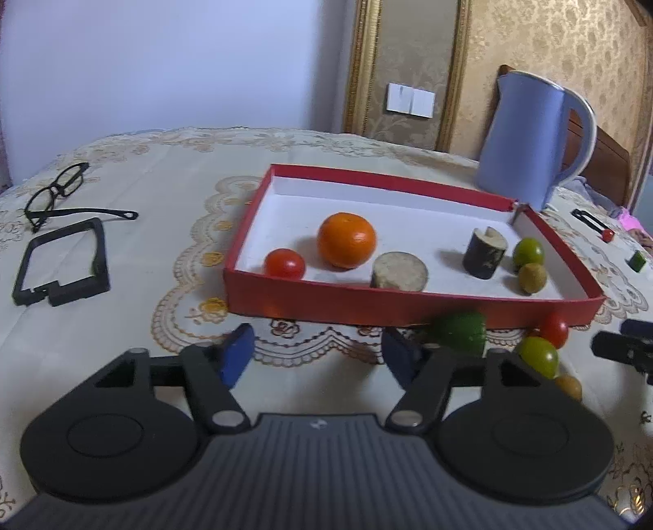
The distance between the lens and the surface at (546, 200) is 417 millimetres.
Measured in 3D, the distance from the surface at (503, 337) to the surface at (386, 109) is 844 millimetres.
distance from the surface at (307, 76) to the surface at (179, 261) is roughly 825 millimetres
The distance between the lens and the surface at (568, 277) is 234 millimetres.
